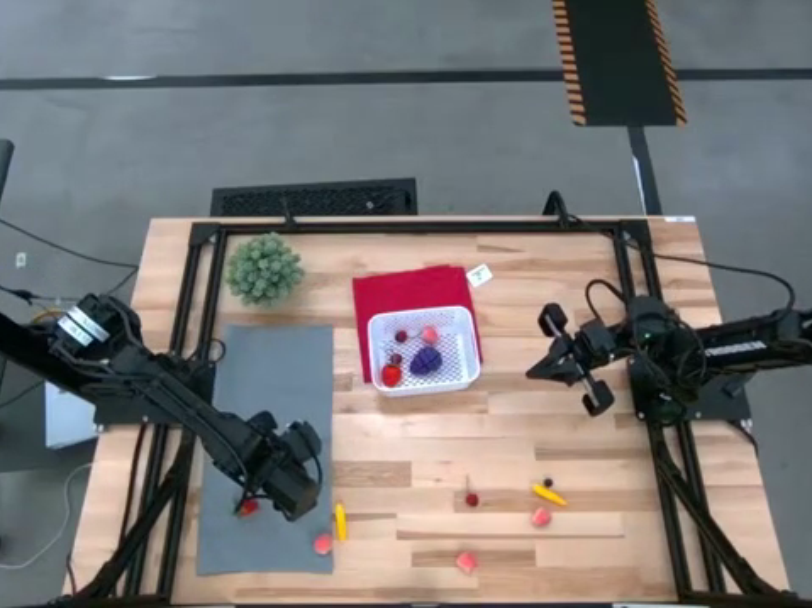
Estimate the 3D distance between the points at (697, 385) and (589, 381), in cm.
20.3
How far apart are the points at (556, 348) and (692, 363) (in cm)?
21.4
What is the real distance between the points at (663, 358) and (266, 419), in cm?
65.4
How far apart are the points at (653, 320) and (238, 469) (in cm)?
62.6
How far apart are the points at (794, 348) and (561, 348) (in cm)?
30.9
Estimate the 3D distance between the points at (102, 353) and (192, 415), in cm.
14.6
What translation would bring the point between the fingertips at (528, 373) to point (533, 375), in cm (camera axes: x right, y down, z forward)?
0.7, 0.2, -0.7
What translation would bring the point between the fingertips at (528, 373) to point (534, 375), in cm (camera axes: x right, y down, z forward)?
0.9, 0.2, -0.7
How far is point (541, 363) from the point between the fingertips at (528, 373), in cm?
2.7
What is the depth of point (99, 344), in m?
0.681
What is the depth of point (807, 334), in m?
0.754
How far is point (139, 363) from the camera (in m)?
0.651
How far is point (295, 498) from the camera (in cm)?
74.3
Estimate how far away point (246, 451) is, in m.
0.724
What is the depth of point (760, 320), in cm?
75.9
